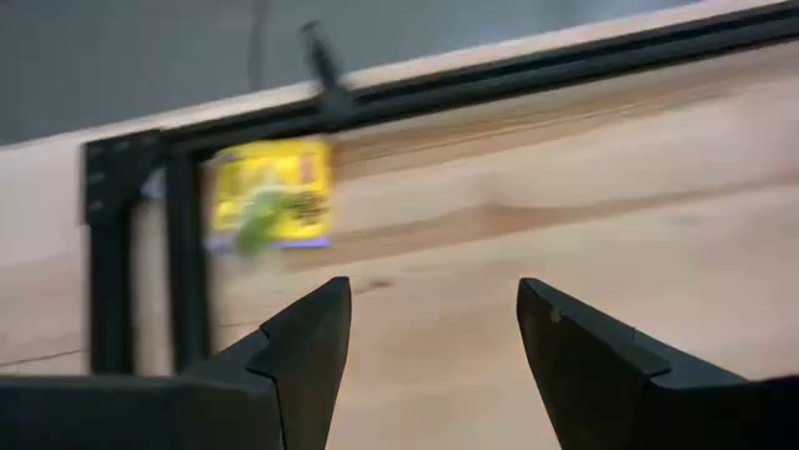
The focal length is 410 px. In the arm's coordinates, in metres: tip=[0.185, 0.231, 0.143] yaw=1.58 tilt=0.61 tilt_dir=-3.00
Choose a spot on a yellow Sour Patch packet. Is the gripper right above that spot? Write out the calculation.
Yellow Sour Patch packet: pixel (276, 170)
Where the gripper would land: (440, 320)
Gap right in the image ≈ -0.110 m
Gap up in the image ≈ 0.100 m
Image right, in the arm's axes = (cos(yaw), sin(yaw)) = (cos(1.58), sin(1.58)) = (-0.009, 1.000)
Image up, in the arm's axes = (-sin(yaw), cos(yaw)) = (-1.000, -0.009)
Move = gap right * image right + gap up * image up = -0.110 * (-0.009, 1.000) + 0.100 * (-1.000, -0.009) = (-0.099, -0.111) m
Target = tip + move = (0.185, 0.231) + (-0.099, -0.111) = (0.086, 0.120) m
Length of the move = sqrt((-0.099)^2 + (-0.111)^2) = 0.149 m
Lined up (within 0.02 m)? 0.149 >= 0.02, so no
